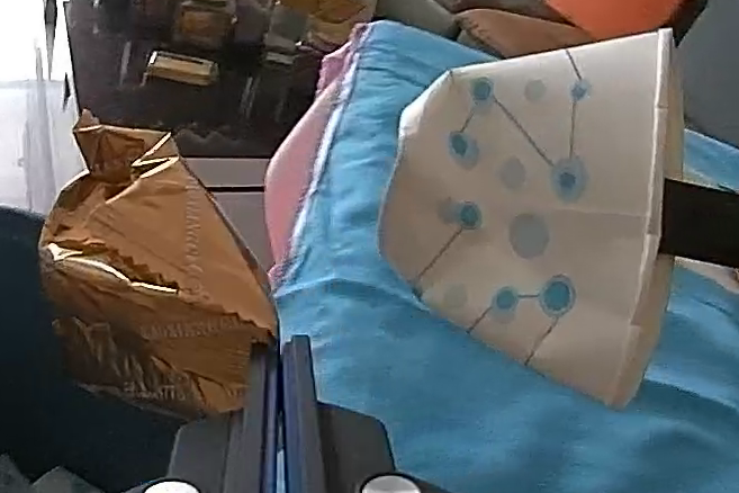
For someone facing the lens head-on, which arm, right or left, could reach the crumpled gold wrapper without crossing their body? Right
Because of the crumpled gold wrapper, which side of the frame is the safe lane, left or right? Right
